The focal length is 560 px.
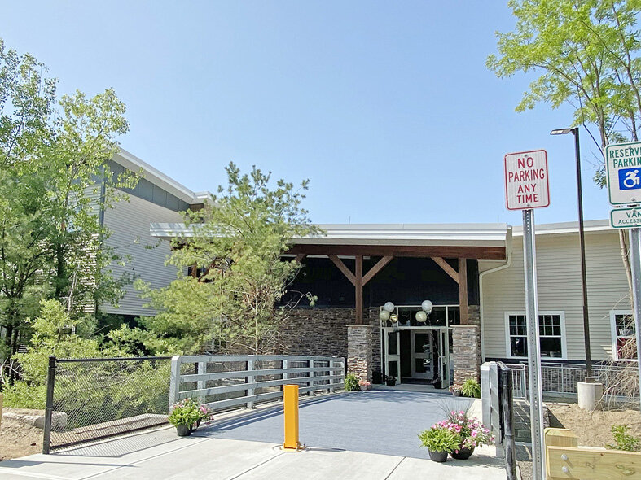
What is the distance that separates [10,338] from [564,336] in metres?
15.1

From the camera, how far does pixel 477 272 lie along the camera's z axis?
1756cm

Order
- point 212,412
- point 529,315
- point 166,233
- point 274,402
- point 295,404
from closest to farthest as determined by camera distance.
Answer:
point 529,315
point 295,404
point 212,412
point 274,402
point 166,233

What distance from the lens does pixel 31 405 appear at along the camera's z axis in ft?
31.7

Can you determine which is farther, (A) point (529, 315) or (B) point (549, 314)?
(B) point (549, 314)

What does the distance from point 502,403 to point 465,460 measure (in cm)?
130

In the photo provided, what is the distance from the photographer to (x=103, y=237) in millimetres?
14433

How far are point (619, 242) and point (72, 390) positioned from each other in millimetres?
15032

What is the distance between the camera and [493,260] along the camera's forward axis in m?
17.8

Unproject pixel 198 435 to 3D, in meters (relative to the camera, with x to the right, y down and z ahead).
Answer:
(-1.76, 2.81, 7.94)

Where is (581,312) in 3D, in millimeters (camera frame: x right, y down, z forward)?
(7853, 2178, 17010)

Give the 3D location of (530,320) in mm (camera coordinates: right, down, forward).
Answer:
(1448, 560, 3883)

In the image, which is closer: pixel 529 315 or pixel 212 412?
pixel 529 315

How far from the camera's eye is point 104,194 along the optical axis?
51.7ft

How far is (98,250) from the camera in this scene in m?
14.2

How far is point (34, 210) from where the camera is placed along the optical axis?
42.7 ft

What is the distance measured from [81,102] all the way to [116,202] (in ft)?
11.0

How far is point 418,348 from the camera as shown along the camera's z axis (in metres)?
18.4

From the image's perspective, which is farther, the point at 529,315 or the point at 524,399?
the point at 524,399

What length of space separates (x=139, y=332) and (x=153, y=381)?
4.09m

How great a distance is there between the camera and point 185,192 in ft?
69.9

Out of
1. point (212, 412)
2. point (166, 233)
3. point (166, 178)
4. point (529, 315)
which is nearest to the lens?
point (529, 315)

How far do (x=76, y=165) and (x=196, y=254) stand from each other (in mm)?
3921
